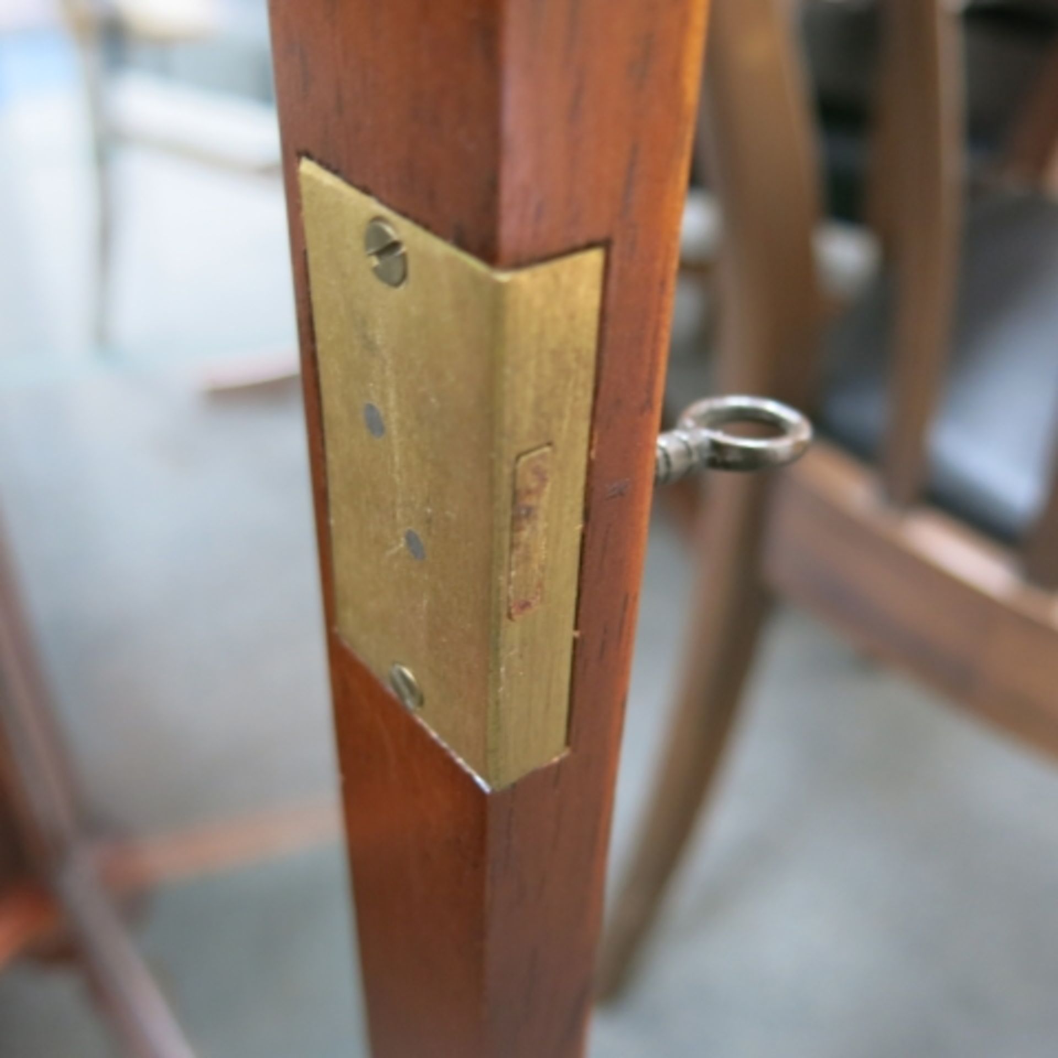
What does the brass corner plate @ x=456, y=469 measure across? Use millimeters. No need to be exact. Use a full sentence. -> The width of the brass corner plate @ x=456, y=469 is 31 millimetres.
What is the real-world size of the brass corner plate @ x=456, y=469 at its longest? Use millimeters. No need to be exact. Use a full sentence. -> A ruler laid along the brass corner plate @ x=456, y=469 would read about 67 millimetres.
From the camera's point of view, which is nearer: the silver key in lock or the slotted brass screw @ x=386, y=253? Use a full sentence. -> The silver key in lock and the slotted brass screw @ x=386, y=253 differ in depth, and the closer of them is the slotted brass screw.
